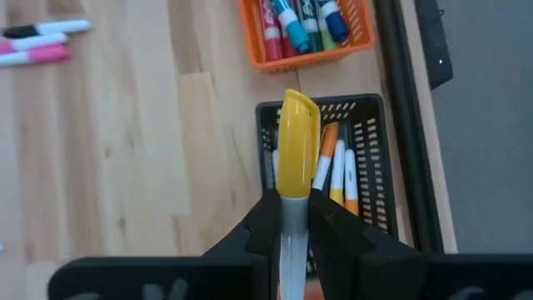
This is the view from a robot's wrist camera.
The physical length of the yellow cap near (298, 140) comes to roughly 4 cm.
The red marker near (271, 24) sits 27 cm from the camera.
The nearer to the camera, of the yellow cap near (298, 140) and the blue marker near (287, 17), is the yellow cap.
